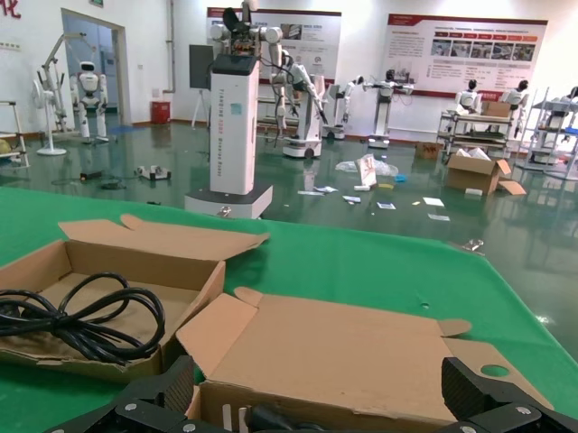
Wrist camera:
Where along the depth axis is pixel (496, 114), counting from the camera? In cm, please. 630.5
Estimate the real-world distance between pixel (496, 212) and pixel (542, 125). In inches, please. 124.1
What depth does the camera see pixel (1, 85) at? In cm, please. 457.7
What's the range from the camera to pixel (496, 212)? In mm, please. 3801
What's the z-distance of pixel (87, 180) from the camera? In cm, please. 386.3
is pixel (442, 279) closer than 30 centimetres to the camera no
